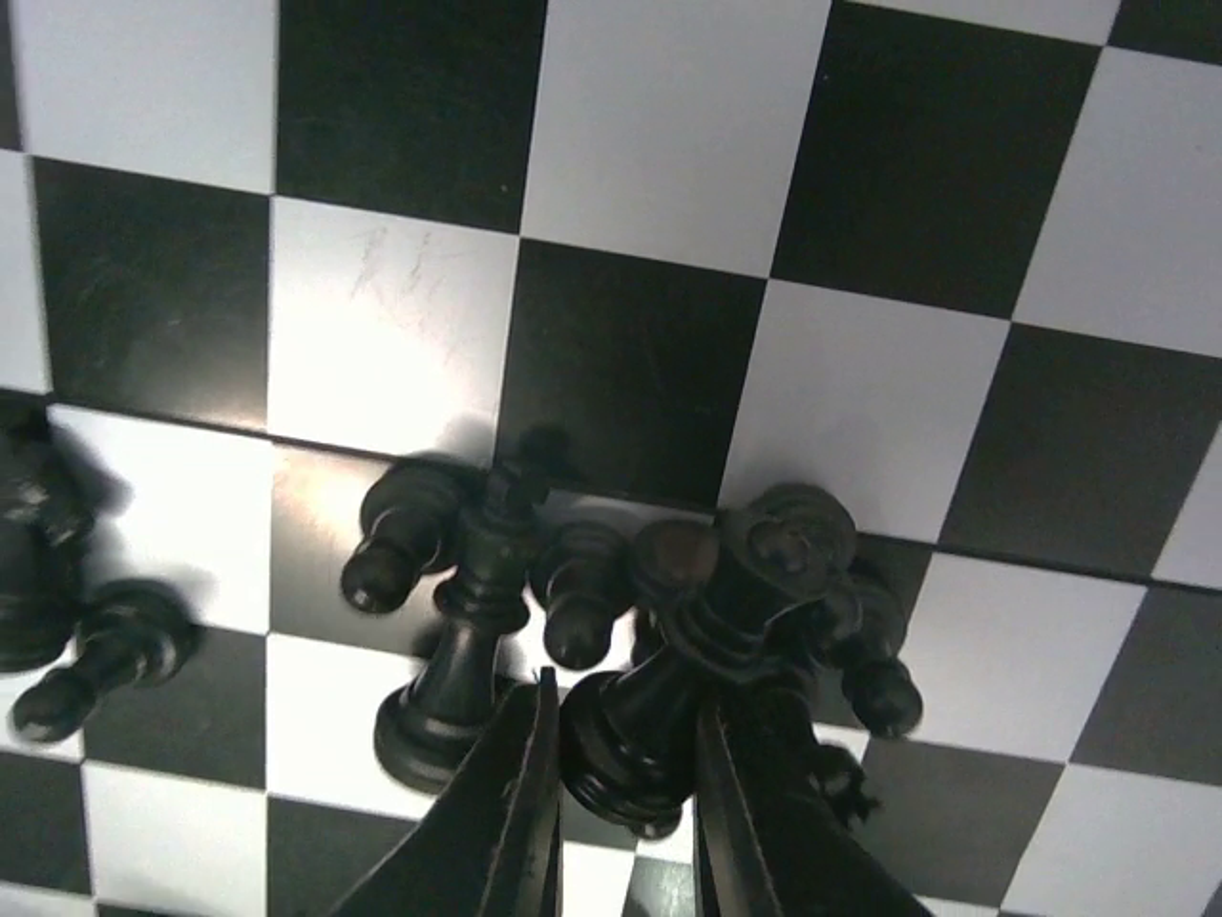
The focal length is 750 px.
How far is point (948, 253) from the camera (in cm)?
9.2
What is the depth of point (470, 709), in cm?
10.1
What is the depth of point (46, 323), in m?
0.100
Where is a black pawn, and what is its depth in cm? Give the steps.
Position in the image: (579, 574)
Edges: (535, 596), (631, 596)
Size in the image = 631 − 535 = 96 px
True size ≈ 1.3 cm
Distance = focal length × true size / size in the image = 750 × 1.3 / 96 = 10.2 cm
